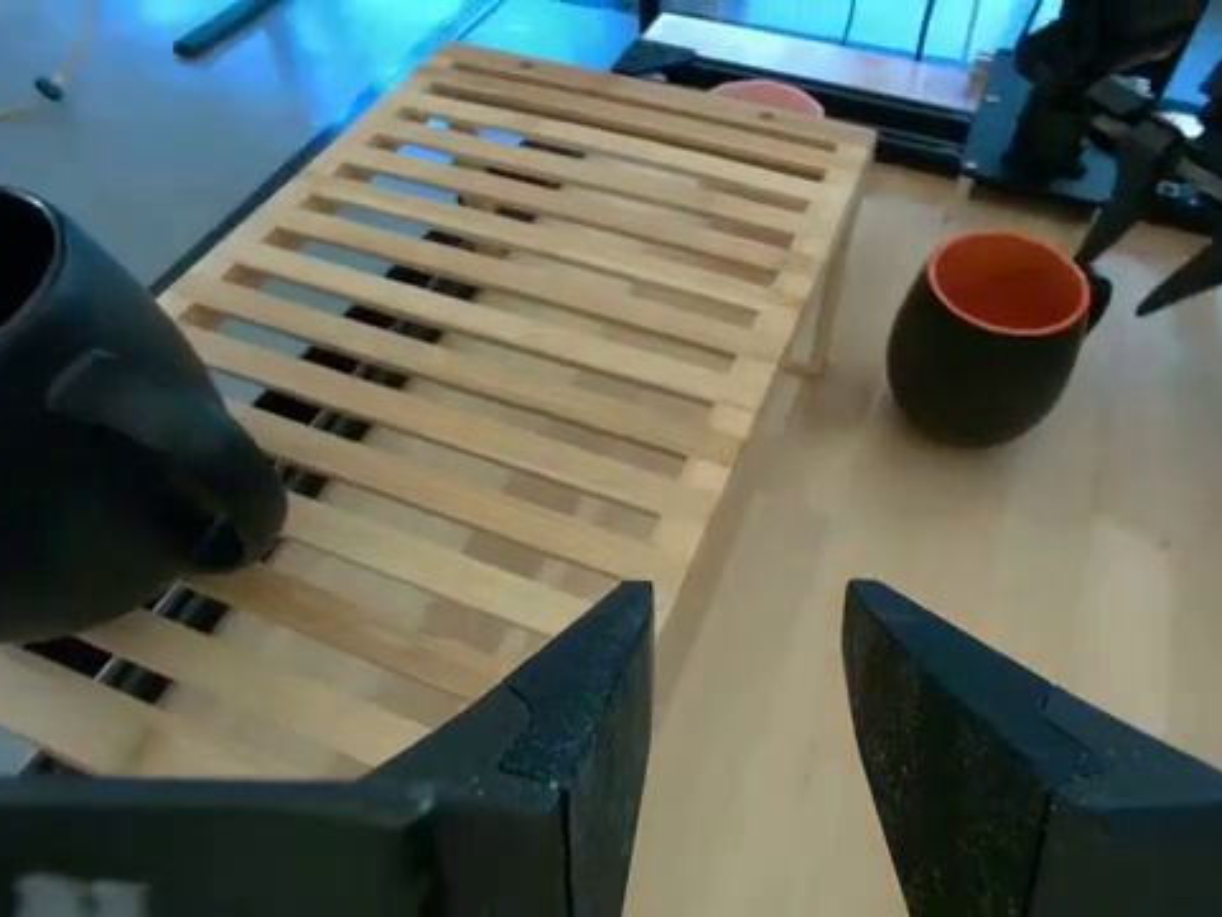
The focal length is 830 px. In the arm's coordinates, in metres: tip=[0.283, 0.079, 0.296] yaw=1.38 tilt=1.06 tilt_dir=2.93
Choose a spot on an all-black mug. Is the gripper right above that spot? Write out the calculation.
All-black mug: at (1, 419)
Spot straight below the gripper: (698, 883)
Error right in the image ≈ -0.156 m
Error up in the image ≈ 0.069 m
Image right, in the arm's axes = (cos(yaw), sin(yaw)) = (cos(1.38), sin(1.38)) = (0.190, 0.982)
Image up, in the arm's axes = (-sin(yaw), cos(yaw)) = (-0.982, 0.190)
Move = error right * image right + error up * image up = -0.156 * (0.190, 0.982) + 0.069 * (-0.982, 0.190) = (-0.097, -0.140) m
New position = tip + move = (0.283, 0.079) + (-0.097, -0.140) = (0.186, -0.061) m
Length of the move = sqrt((-0.097)^2 + (-0.140)^2) = 0.170 m
Lined up (within 0.02 m)? 0.170 >= 0.02, so no
